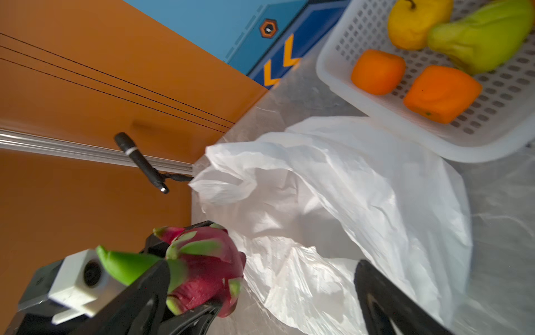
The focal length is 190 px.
TCP to the green pear at (481,38) along tool axis (centimeters): 18
horizontal and vertical TCP correction for the yellow fruit at (416,23) (centimeters; use signs: + is right and up): [22, 13]
lateral gap from the gripper to the green pear at (481,38) (centimeters; count right as positive): 25
Wrist camera up/down from the tool axis toward the green pear at (481,38): up
fingers to the yellow fruit at (416,23) forward along the gripper's axis (centimeters): 25
